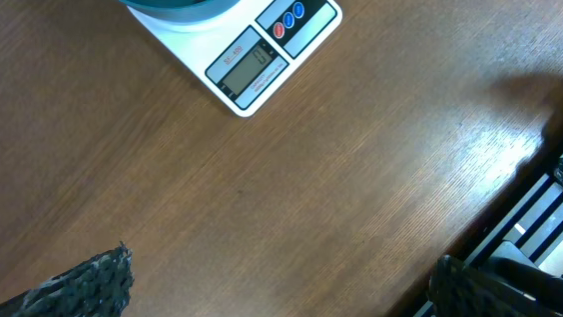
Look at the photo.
please estimate depth for the spot at <255, 284>
Report lengths in centimetres. Just the number.
Answer: 34.2
please estimate depth for the spot at <170, 70>
Report lengths in centimetres. Just the number.
Answer: 34.5
please estimate depth for the spot at <18, 283>
Report lengths in centimetres. Just the number.
Answer: 34.0
please estimate depth for the spot at <406, 95>
Report lengths in centimetres. Just the number.
Answer: 34.6
please estimate depth for the spot at <525, 149>
Report lengths in centimetres. Just the number.
Answer: 34.6
please estimate depth for the spot at <175, 59>
Report lengths in centimetres. Just the number.
Answer: 34.6
Estimate the true distance between the spot at <525, 149> and the spot at <175, 59>. Report lengths in centimetres. Just the number.
Answer: 39.2
